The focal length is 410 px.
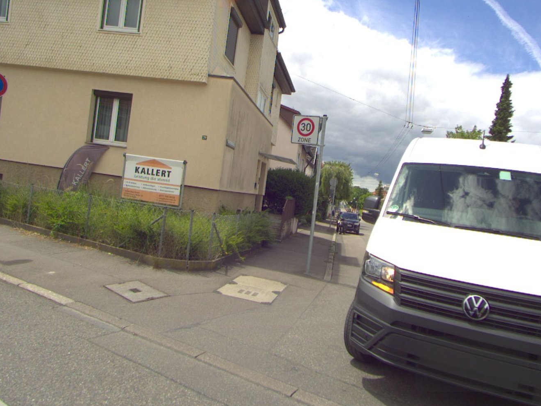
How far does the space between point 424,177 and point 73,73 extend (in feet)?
32.1

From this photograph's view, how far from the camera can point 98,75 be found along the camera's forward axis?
11.0 metres

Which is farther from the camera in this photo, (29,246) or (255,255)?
(255,255)

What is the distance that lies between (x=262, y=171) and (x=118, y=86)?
6833 millimetres

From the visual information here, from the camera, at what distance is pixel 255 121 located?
43.7 feet

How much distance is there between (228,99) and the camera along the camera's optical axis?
10420 mm

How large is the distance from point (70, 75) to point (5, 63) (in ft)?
6.13

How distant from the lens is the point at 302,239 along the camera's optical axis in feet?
56.5

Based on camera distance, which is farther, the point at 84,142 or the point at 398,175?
the point at 84,142

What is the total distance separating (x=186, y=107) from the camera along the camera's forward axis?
10549 mm

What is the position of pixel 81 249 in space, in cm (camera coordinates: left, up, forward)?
(342, -82, 742)

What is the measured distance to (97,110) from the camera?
36.9 feet

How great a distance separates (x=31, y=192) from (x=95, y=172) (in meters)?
2.06

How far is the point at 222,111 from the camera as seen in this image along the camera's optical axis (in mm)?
10406

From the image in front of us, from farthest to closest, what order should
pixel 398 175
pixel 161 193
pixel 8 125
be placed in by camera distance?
1. pixel 8 125
2. pixel 161 193
3. pixel 398 175

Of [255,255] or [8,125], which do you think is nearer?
[255,255]

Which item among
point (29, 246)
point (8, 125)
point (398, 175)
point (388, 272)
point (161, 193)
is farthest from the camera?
point (8, 125)

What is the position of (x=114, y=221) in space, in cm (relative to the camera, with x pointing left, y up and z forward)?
(288, -33, 756)

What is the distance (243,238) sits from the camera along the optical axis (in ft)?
30.1

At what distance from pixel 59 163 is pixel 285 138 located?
58.2 ft

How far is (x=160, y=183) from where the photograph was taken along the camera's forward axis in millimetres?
9344

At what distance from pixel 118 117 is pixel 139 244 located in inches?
208

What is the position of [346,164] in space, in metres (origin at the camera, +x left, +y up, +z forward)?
(-10.60, 5.19, 56.17)
